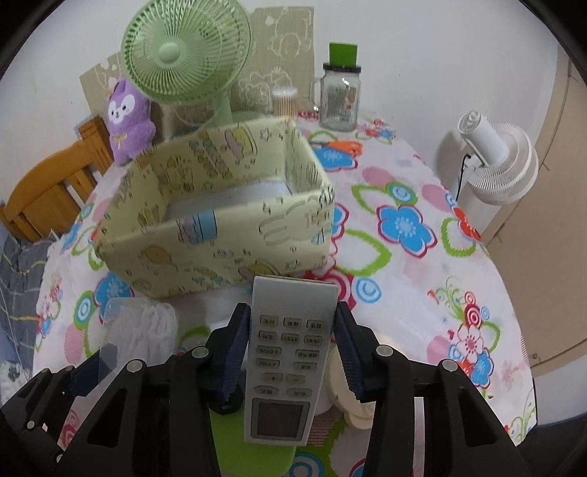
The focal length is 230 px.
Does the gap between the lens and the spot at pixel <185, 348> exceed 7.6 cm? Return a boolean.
true
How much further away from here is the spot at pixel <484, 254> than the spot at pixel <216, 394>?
16.1 cm
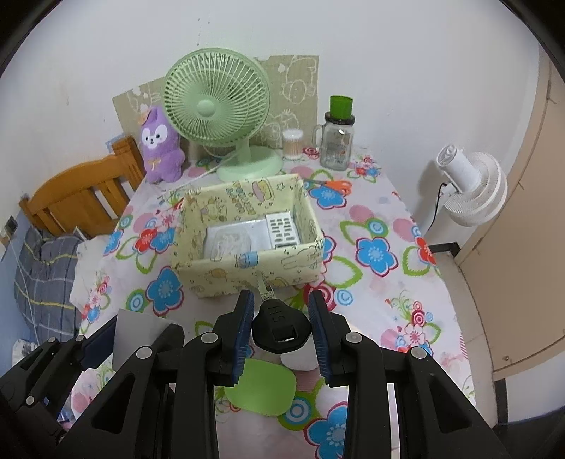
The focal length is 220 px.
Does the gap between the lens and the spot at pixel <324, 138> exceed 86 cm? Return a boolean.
false
